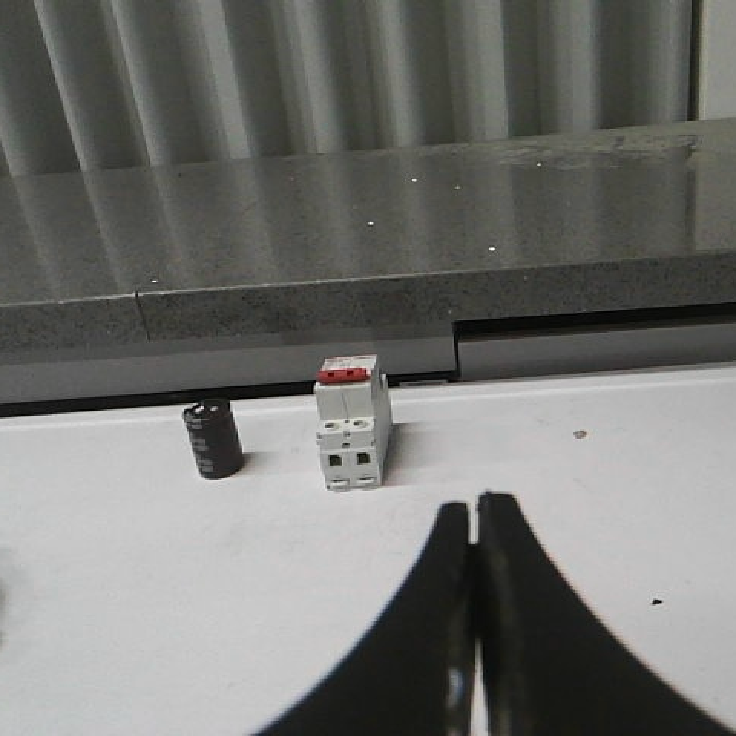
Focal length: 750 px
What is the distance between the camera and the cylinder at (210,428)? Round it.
approx. 19 in
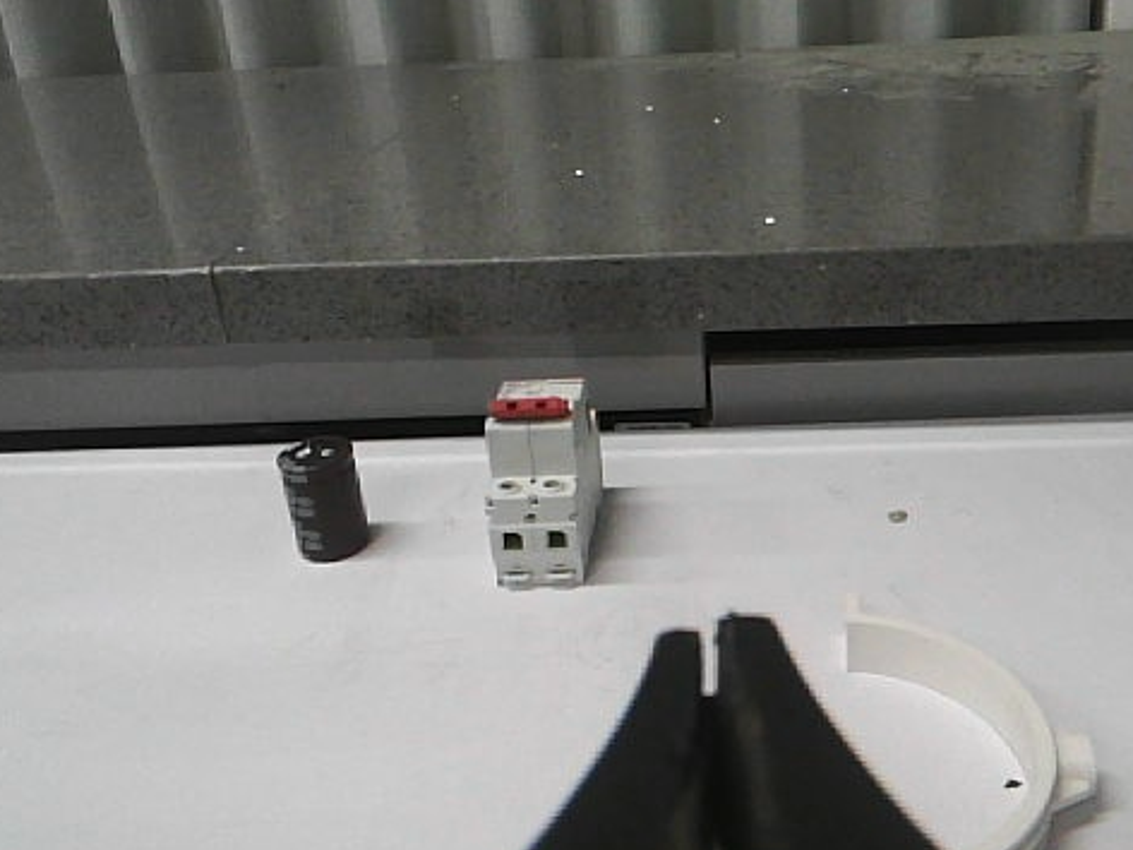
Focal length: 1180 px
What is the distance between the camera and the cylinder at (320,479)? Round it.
approx. 19 in
